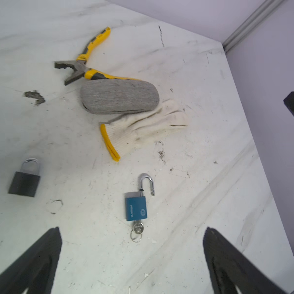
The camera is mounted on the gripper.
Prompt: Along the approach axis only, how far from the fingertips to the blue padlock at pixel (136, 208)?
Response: around 0.142 meters

